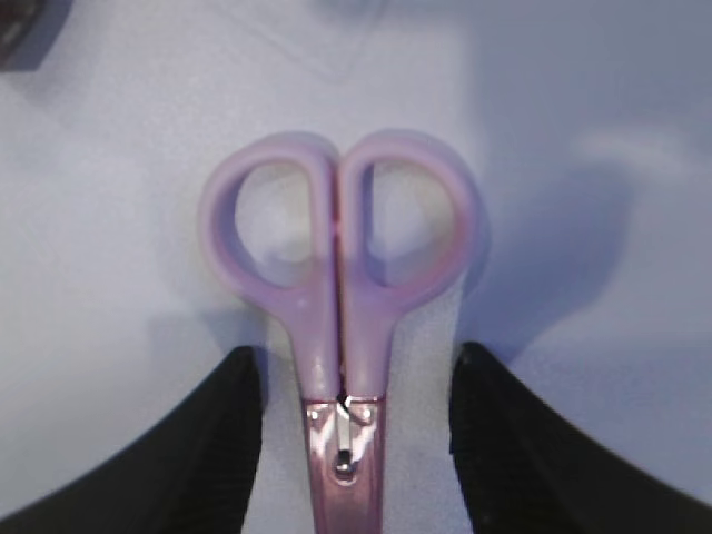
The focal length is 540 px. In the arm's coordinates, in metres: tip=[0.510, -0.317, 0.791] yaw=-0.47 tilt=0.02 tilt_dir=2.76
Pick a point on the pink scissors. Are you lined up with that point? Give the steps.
Pink scissors: pixel (339, 278)
Going straight down, the gripper lands at: (353, 360)
Gap right in the picture ≈ -0.003 m
Gap up in the picture ≈ 0.022 m
Picture right, in the arm's axes = (cos(yaw), sin(yaw)) = (cos(-0.47), sin(-0.47)) = (0.892, -0.453)
Picture up, in the arm's axes = (-sin(yaw), cos(yaw)) = (0.453, 0.892)
Move = gap right × picture right + gap up × picture up = -0.003 × (0.892, -0.453) + 0.022 × (0.453, 0.892) = (0.007, 0.021) m
New position = tip + move = (0.510, -0.317) + (0.007, 0.021) = (0.517, -0.296) m
Distance to move = √(0.007² + 0.021²) = 0.022 m
Lined up (within 0.02 m)? 0.022 ≥ 0.02, so no
